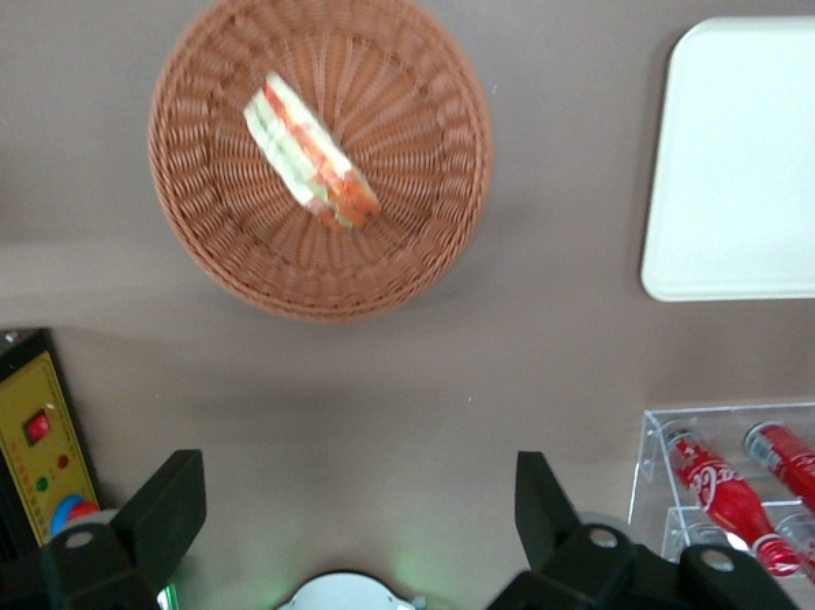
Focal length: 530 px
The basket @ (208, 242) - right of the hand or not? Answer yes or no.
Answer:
no
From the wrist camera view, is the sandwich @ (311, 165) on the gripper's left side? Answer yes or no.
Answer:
yes
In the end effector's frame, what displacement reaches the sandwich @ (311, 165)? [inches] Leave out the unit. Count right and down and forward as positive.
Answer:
-2.2, -4.1, 10.3
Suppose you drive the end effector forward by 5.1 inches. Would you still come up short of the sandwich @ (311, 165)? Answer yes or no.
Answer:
yes
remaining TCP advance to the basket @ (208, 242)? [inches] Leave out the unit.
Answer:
13.1
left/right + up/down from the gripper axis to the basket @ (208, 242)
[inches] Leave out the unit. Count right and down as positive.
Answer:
-6.5, -1.6
